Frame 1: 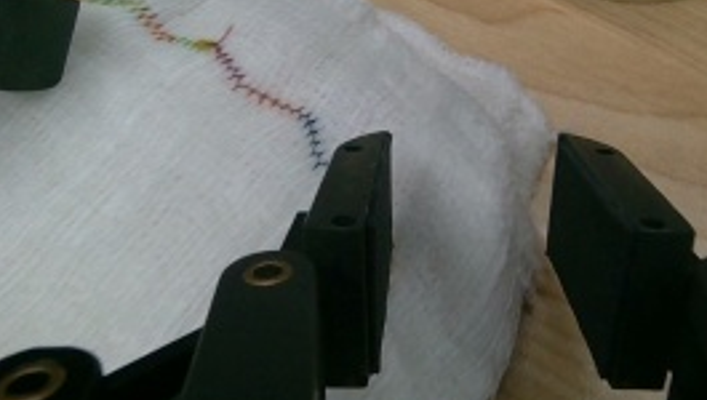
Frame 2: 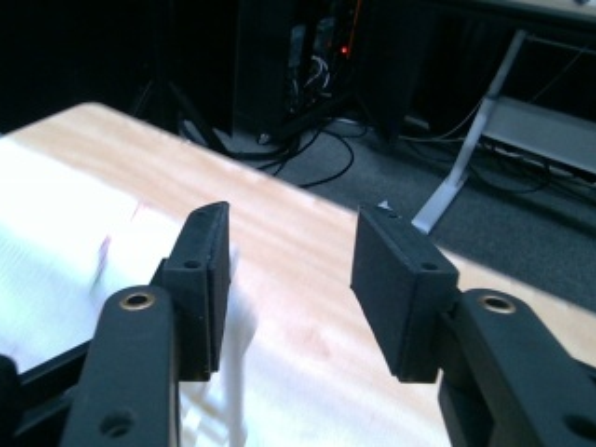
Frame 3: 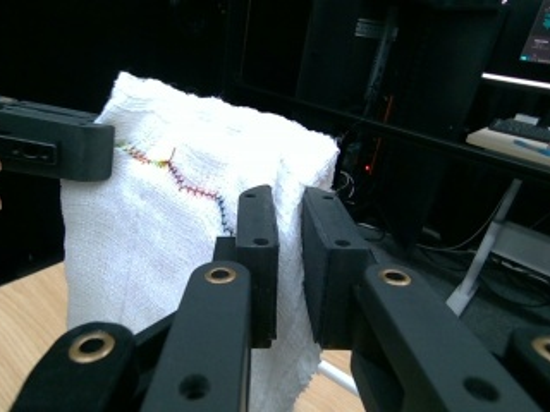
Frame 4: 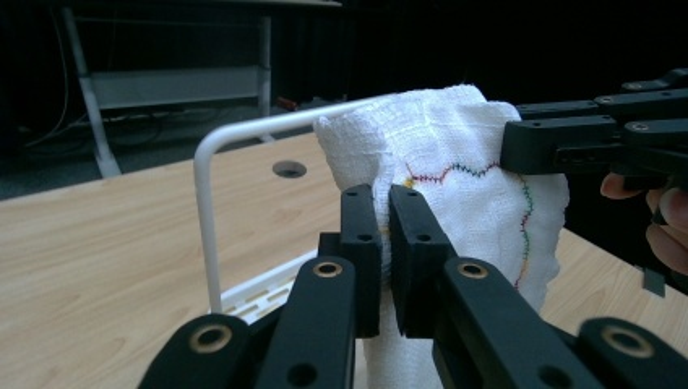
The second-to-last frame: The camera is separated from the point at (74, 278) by 0.172 m.
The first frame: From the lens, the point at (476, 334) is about 0.092 m away.
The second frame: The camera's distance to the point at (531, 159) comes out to 1.871 m.
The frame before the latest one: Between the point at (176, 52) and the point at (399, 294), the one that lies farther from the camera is the point at (176, 52).
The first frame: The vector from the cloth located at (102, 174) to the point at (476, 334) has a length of 0.093 m.
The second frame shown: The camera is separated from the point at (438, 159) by 1.851 m.
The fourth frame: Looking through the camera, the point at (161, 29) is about 1.698 m away.
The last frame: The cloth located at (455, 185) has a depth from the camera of 0.152 m.
